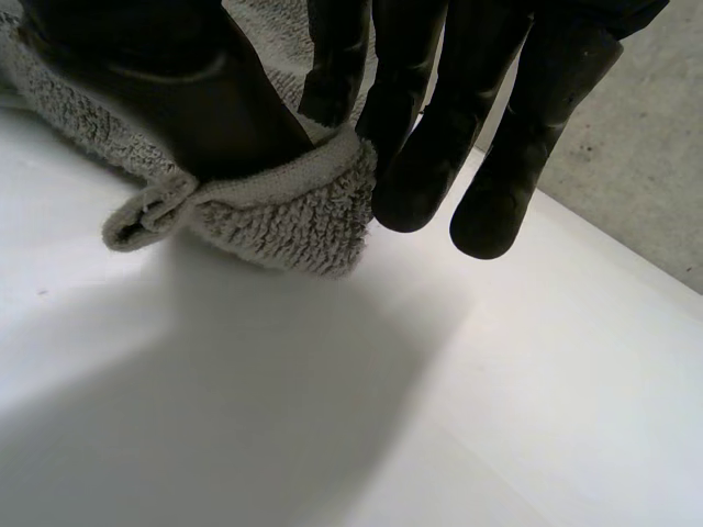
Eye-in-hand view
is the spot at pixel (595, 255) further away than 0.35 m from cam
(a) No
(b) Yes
b
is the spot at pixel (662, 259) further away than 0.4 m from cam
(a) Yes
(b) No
a
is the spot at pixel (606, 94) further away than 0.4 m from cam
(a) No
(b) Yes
b
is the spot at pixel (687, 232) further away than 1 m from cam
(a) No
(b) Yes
a
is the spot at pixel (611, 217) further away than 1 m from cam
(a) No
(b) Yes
a
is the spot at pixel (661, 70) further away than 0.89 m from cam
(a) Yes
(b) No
b
